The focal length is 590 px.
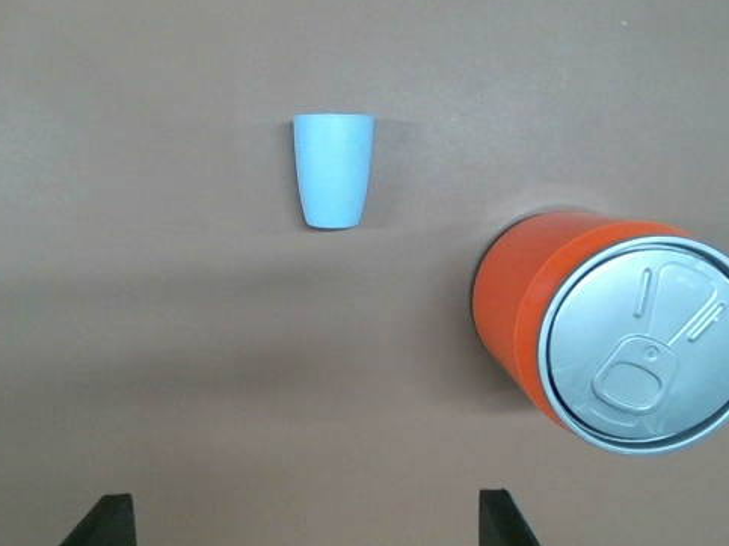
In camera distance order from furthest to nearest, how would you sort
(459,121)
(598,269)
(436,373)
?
(436,373) → (459,121) → (598,269)

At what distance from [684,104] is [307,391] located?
19.27 inches

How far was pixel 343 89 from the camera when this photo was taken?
1.949 feet

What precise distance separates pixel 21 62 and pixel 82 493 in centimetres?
48.0

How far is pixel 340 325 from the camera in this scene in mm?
631

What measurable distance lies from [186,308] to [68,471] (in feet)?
0.80

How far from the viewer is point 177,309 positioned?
24.72 inches

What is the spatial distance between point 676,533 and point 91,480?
26.64 inches

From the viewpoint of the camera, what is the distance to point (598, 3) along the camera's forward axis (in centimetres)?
58.1

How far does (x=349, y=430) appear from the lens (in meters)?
0.65

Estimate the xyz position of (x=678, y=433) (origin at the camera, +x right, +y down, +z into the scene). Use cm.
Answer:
(23.2, 11.9, 43.2)

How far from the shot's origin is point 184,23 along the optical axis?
584 millimetres

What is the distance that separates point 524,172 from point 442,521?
39.9 cm

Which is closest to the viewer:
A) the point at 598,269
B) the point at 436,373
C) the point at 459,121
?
the point at 598,269

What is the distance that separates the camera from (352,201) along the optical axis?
0.55 meters

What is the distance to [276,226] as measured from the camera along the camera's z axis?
0.61 meters

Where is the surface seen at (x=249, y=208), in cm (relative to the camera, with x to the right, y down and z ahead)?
(-12.1, -6.7, 61.2)

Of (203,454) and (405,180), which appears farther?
(203,454)

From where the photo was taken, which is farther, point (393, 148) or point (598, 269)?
point (393, 148)

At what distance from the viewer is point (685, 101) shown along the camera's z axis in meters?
0.59

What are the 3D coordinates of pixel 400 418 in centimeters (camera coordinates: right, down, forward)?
(4.0, 16.2, 64.6)

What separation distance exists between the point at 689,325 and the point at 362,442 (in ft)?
1.19

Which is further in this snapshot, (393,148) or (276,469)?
(276,469)
